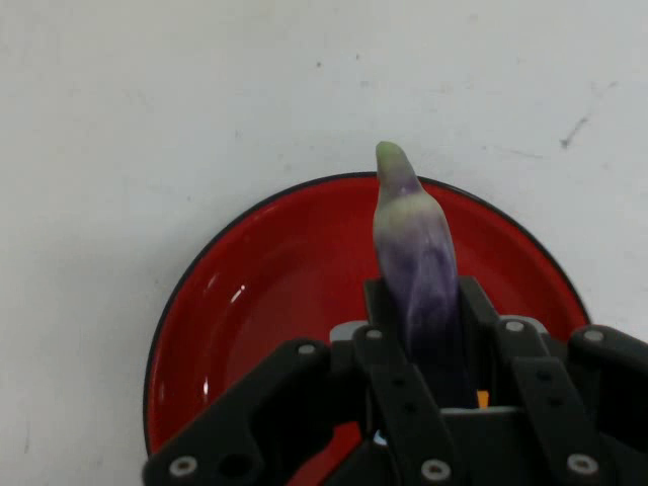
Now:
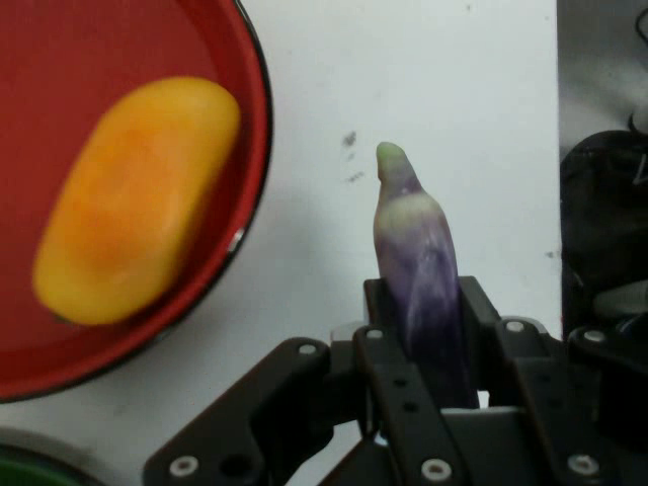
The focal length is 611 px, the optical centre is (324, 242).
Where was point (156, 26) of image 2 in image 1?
hidden
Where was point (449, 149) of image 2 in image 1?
out of view
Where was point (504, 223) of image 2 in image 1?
out of view
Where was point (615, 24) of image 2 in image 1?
out of view
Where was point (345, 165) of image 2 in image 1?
out of view
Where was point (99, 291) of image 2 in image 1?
out of view
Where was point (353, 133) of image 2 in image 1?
out of view
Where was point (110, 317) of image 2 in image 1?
out of view
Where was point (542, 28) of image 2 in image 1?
out of view
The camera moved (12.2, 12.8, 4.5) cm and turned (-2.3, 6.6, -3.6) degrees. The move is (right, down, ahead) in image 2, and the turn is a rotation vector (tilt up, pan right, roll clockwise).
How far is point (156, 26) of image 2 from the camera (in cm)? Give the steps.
Same point in image 1: hidden, so can't triangulate
Depth ≈ 30.5 cm
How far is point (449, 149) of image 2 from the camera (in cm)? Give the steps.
Same point in image 1: out of view, so can't triangulate
Depth ≈ 30.7 cm
